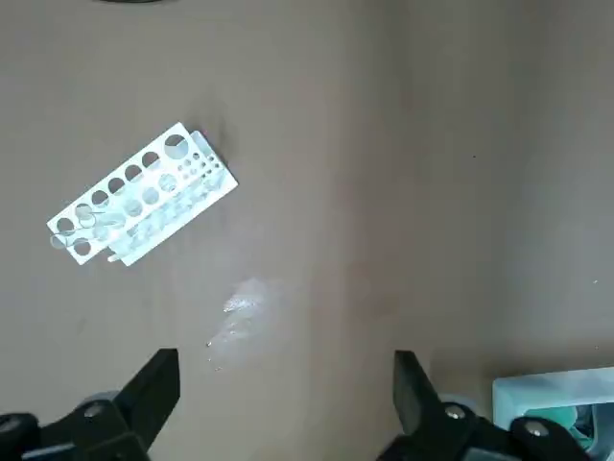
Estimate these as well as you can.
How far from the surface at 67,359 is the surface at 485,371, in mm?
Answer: 703 mm
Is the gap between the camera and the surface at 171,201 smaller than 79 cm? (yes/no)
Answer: Yes
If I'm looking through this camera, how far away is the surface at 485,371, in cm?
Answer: 62.9 cm
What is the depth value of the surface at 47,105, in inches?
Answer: 21.5 in
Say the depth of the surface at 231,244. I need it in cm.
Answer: 58.5 cm
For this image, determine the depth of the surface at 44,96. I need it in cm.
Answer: 54.3 cm
